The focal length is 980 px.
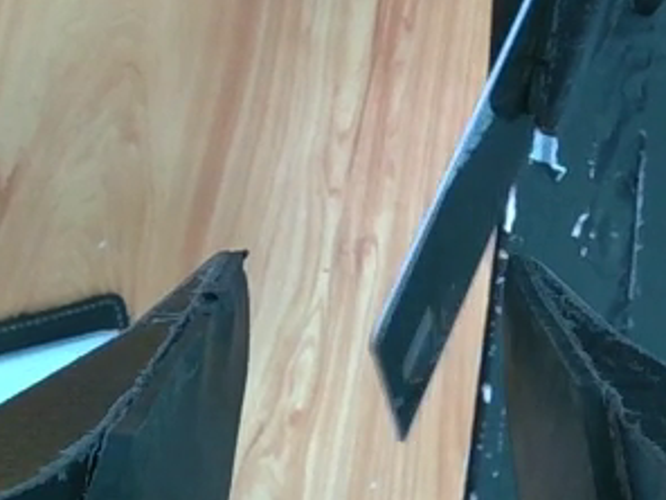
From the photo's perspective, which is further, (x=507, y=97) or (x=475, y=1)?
(x=475, y=1)

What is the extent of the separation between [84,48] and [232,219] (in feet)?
0.298

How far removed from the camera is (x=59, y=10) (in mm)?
388

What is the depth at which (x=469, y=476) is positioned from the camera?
406 millimetres

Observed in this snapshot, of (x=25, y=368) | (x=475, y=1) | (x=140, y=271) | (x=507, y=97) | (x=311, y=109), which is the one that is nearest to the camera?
(x=507, y=97)

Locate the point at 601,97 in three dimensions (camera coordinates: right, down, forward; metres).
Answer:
(0.124, -0.070, 0.440)

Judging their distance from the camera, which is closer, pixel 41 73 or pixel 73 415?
pixel 73 415

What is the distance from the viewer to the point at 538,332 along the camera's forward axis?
116 mm

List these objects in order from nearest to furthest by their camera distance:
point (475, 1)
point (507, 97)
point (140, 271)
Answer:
point (507, 97) → point (140, 271) → point (475, 1)

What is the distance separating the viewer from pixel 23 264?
37.2 centimetres

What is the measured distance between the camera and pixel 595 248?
0.427 m

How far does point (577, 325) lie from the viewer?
11.3cm

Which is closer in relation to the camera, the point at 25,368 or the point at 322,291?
the point at 25,368

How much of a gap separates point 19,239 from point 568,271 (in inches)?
8.92

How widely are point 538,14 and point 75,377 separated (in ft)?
0.320

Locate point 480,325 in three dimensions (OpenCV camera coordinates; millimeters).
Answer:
(63, 31, 413)

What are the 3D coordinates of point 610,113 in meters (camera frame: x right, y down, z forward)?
(0.128, -0.063, 0.439)

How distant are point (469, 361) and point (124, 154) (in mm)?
164

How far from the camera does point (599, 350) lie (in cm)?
10.5

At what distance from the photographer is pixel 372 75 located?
1.372 feet

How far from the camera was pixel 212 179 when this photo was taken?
395 mm

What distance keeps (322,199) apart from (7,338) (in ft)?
0.434

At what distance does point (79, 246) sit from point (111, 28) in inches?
3.53
